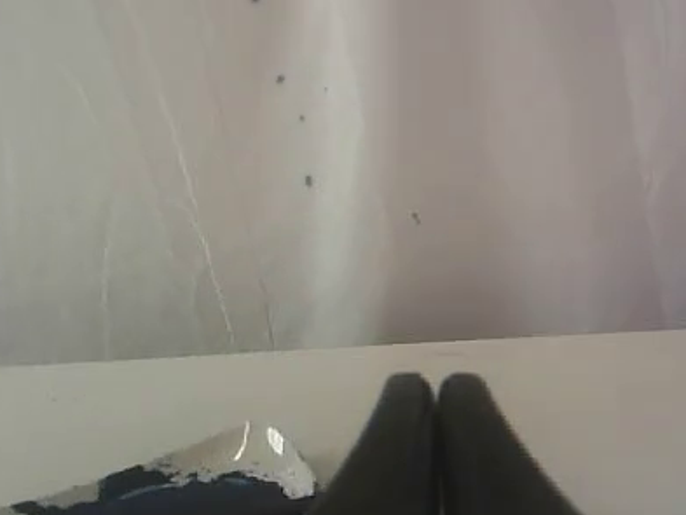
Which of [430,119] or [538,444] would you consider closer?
[538,444]

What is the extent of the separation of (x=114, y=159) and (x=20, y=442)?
31.8 cm

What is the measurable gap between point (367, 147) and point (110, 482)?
37.7 centimetres

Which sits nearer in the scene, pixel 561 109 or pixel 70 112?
pixel 561 109

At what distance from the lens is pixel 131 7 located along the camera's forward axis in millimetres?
868

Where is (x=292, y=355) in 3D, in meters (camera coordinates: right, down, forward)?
(-0.047, 0.091, 0.816)

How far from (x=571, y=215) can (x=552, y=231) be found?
24 mm

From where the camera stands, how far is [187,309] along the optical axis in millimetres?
980

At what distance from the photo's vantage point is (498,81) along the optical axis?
754 mm

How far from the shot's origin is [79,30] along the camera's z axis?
2.947 feet

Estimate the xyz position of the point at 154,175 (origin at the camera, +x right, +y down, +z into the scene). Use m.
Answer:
(-0.199, -0.088, 0.933)

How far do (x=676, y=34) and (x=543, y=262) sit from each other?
23.8cm

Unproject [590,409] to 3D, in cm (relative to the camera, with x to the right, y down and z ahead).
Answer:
(17.6, 10.8, 60.5)

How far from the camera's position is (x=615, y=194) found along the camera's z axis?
75.5 cm

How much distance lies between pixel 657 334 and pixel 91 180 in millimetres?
613

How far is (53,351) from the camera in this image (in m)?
1.067

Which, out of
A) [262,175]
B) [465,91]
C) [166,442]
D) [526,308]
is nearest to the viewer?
[166,442]

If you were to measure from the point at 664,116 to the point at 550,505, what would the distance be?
698 mm

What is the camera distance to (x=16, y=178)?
997 millimetres

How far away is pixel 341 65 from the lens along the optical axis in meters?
0.805

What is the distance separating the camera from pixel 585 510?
500mm

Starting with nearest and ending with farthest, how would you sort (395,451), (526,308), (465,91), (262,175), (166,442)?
(395,451), (166,442), (465,91), (526,308), (262,175)

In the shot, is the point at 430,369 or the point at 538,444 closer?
the point at 538,444
